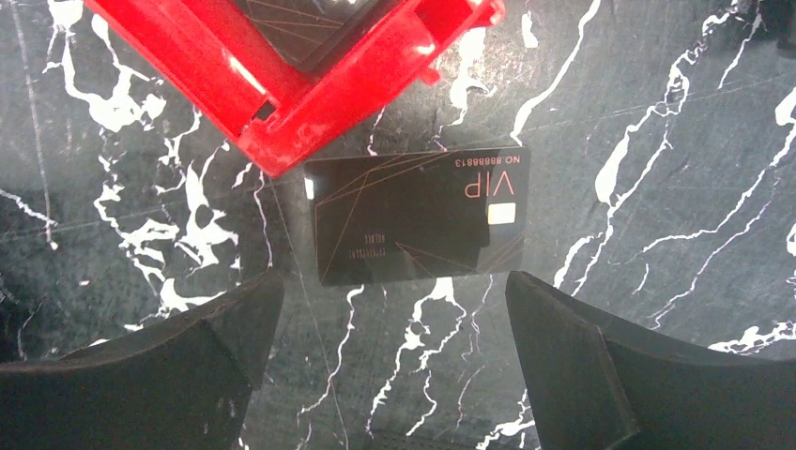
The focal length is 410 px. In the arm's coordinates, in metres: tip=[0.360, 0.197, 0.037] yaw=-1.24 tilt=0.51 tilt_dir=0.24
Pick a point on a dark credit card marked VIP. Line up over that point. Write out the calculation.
Dark credit card marked VIP: at (419, 213)
Where the gripper would land: (391, 259)
Gap right in the picture ≈ 0.011 m
Gap up in the picture ≈ 0.020 m
Picture right, in the arm's axes = (cos(yaw), sin(yaw)) = (cos(-1.24), sin(-1.24)) = (0.325, -0.946)
Picture up, in the arm's axes = (-sin(yaw), cos(yaw)) = (0.946, 0.325)
Move = gap right · picture right + gap up · picture up = 0.011 · (0.325, -0.946) + 0.020 · (0.946, 0.325) = (0.022, -0.004) m
Target = tip + move = (0.360, 0.197) + (0.022, -0.004) = (0.382, 0.193) m
Distance to move = √(0.022² + (-0.004)²) = 0.022 m
Lined up to begin with (within 0.02 m)? 0.022 ≥ 0.02, so no
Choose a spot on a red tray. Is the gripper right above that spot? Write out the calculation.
Red tray: at (203, 30)
Where the gripper would land: (391, 259)
Gap right in the picture ≈ -0.044 m
Gap up in the picture ≈ 0.081 m
Picture right, in the arm's axes = (cos(yaw), sin(yaw)) = (cos(-1.24), sin(-1.24)) = (0.325, -0.946)
Picture up, in the arm's axes = (-sin(yaw), cos(yaw)) = (0.946, 0.325)
Move = gap right · picture right + gap up · picture up = -0.044 · (0.325, -0.946) + 0.081 · (0.946, 0.325) = (0.062, 0.068) m
Target = tip + move = (0.360, 0.197) + (0.062, 0.068) = (0.422, 0.265) m
Distance to move = √(0.062² + 0.068²) = 0.092 m
Lined up (within 0.02 m)? 0.092 ≥ 0.02, so no
